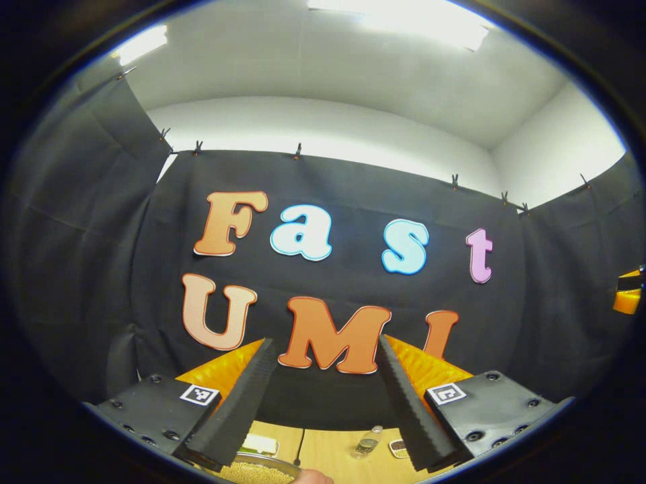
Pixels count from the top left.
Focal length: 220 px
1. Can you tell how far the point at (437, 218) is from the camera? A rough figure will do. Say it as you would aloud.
Six hundred eight millimetres.
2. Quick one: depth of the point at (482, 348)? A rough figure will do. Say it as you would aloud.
Five hundred six millimetres.
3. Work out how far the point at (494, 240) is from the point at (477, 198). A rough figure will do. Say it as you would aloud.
One hundred seventy-four millimetres.
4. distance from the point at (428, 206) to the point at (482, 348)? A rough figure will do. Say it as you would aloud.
Six hundred three millimetres.
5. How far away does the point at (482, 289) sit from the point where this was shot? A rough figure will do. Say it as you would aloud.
Five hundred fifty-one millimetres.
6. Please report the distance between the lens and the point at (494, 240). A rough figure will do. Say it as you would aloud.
Five hundred fifty-eight millimetres.
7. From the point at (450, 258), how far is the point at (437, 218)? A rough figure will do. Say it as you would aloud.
One hundred forty-seven millimetres.
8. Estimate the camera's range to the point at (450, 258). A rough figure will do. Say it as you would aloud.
Five hundred seventy-two millimetres.
